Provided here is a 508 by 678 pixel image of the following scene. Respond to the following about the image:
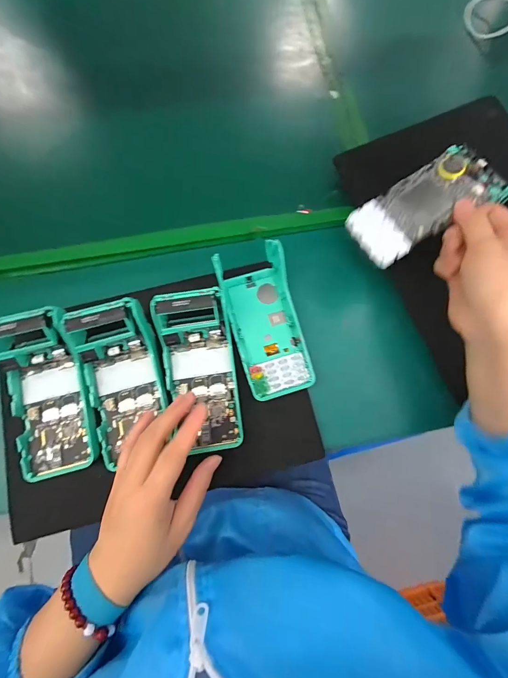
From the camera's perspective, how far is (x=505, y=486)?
28.9cm

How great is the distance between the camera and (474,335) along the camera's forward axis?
298 millimetres

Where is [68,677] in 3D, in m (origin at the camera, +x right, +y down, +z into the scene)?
(-0.153, 0.279, 0.262)

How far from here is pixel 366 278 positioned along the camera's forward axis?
0.44m

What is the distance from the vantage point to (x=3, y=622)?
0.27 meters

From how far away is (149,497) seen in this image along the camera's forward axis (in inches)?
10.26

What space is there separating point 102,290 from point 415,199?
1.264 feet

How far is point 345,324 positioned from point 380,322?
4.7cm

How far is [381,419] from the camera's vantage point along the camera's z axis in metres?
0.42

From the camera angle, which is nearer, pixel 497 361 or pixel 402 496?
pixel 497 361

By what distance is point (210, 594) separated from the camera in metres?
0.24

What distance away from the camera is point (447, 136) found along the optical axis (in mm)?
432

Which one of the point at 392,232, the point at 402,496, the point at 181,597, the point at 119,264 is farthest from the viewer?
the point at 402,496

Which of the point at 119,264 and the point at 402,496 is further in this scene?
the point at 402,496

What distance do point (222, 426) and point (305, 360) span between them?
0.394 feet

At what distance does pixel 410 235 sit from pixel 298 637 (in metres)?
0.34

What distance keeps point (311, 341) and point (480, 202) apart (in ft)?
0.81

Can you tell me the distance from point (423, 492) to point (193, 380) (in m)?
0.53

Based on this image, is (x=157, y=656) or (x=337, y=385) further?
(x=337, y=385)

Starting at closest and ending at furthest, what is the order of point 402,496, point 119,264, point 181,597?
point 181,597 < point 119,264 < point 402,496

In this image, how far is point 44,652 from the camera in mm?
261

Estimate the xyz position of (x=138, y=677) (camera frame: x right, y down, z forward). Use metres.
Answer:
(-0.071, 0.208, 0.195)

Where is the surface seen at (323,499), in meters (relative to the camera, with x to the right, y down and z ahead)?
(0.108, 0.250, 0.490)
